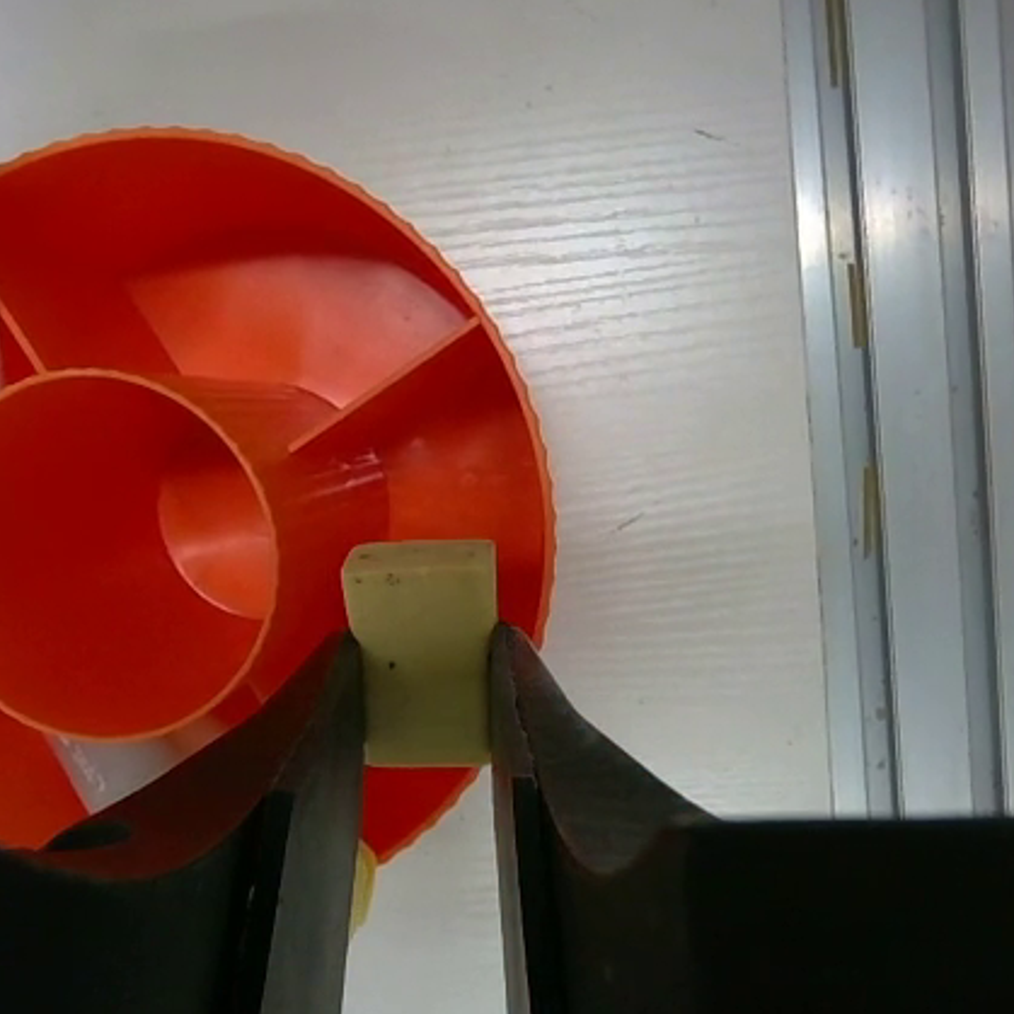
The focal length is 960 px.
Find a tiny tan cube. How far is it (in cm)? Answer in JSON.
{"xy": [419, 594], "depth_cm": 14.6}
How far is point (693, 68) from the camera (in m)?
0.25
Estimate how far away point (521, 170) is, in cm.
25.6
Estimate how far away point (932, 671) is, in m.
0.27
